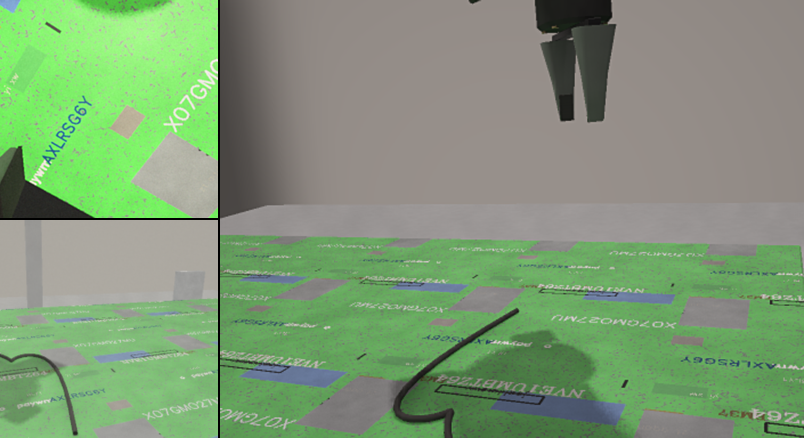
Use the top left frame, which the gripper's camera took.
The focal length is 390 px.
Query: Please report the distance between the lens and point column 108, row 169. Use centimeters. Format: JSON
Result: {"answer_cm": 36.6}
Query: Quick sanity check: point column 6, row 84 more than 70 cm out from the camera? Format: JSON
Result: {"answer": false}
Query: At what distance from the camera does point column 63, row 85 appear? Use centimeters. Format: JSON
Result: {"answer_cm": 33.4}
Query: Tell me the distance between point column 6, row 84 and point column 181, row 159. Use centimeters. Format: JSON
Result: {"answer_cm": 16.8}
